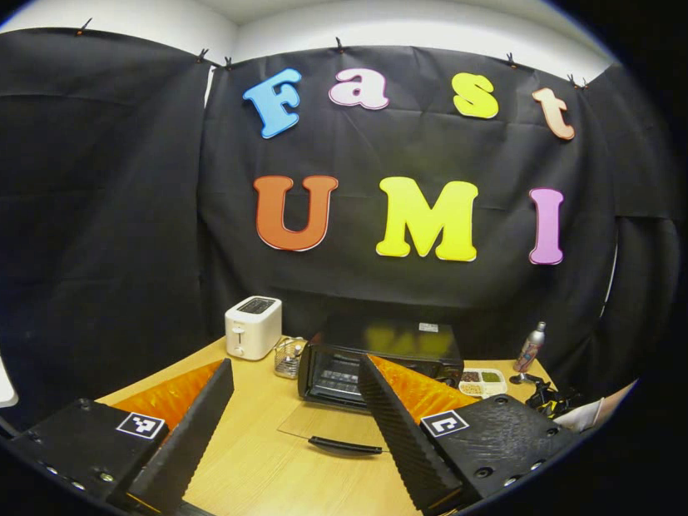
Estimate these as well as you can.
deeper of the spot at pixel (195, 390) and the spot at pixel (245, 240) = the spot at pixel (245, 240)
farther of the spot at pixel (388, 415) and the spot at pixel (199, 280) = the spot at pixel (199, 280)
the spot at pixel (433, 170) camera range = 79.0 centimeters
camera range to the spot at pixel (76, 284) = 48.1 centimeters
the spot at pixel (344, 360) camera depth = 62.6 centimeters
